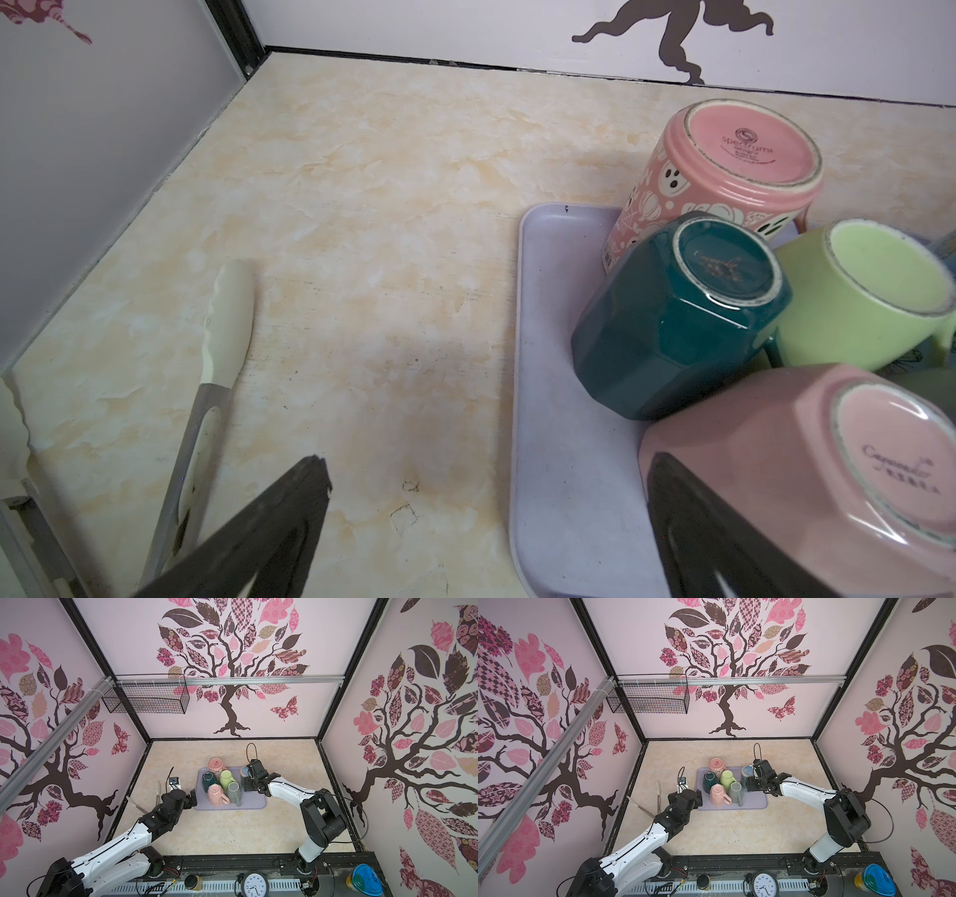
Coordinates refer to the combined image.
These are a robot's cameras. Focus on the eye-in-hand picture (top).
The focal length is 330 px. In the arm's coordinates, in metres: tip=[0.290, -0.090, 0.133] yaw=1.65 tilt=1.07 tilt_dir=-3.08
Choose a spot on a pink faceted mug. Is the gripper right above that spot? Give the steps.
Pink faceted mug: pixel (827, 467)
Going straight down, the gripper lands at: (476, 503)
Gap right in the picture ≈ 0.115 m
Gap up in the picture ≈ 0.003 m
Picture right, in the arm's axes = (cos(yaw), sin(yaw)) = (cos(1.65), sin(1.65)) = (-0.079, 0.997)
Picture up, in the arm's axes = (-sin(yaw), cos(yaw)) = (-0.997, -0.079)
Move = gap right · picture right + gap up · picture up = 0.115 · (-0.079, 0.997) + 0.003 · (-0.997, -0.079) = (-0.012, 0.114) m
Target = tip + move = (0.290, -0.090) + (-0.012, 0.114) = (0.278, 0.024) m
Length of the move = √((-0.012)² + 0.114²) = 0.115 m
Lined up (within 0.02 m)? 0.115 ≥ 0.02, so no
